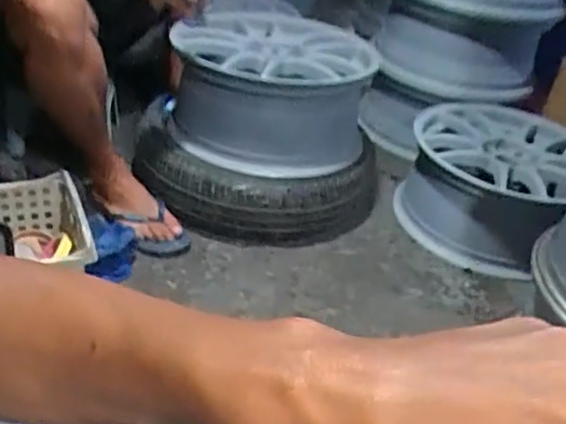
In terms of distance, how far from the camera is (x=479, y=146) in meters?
1.53

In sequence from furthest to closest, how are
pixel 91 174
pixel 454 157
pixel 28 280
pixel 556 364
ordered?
pixel 454 157, pixel 91 174, pixel 28 280, pixel 556 364

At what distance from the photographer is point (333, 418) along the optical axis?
0.604 ft

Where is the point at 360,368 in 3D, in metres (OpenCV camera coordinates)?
(0.024, 0.048, 0.197)

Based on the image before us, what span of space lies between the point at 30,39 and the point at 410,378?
109.8cm

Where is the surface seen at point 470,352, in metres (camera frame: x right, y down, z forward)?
(0.056, 0.042, 0.195)

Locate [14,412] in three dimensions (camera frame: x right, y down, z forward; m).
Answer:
(-0.123, 0.092, 0.292)

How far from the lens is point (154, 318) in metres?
0.25

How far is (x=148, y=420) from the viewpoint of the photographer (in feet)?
0.79

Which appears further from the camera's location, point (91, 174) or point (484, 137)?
point (484, 137)

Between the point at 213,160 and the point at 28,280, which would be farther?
the point at 213,160

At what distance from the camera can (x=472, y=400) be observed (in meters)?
0.18

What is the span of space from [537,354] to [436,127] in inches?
57.37

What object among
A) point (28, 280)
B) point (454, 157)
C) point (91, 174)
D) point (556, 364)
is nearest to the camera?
point (556, 364)

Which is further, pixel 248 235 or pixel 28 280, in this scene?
pixel 248 235

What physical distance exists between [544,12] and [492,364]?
1.77 meters

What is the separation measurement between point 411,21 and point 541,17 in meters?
0.34

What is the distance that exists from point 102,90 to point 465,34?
1.05m

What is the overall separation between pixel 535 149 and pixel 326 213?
1.678 feet

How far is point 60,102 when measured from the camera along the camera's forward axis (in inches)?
46.58

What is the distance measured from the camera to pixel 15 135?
5.079 feet

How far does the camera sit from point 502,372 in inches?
7.32

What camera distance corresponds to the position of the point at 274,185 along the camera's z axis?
1366 millimetres
